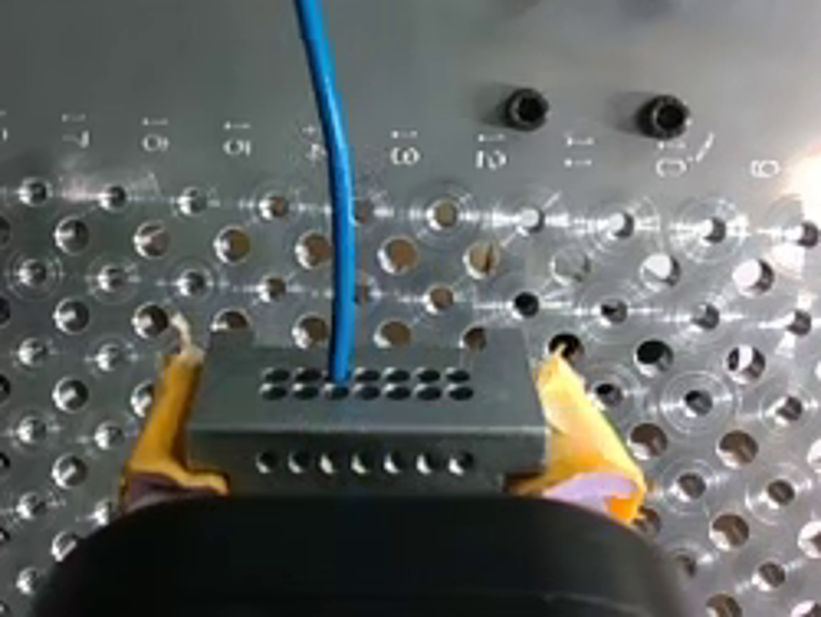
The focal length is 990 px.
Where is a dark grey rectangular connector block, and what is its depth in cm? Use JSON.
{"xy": [431, 428], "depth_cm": 11.0}
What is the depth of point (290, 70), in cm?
23.1
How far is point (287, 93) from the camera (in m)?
0.232
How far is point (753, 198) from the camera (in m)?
0.222
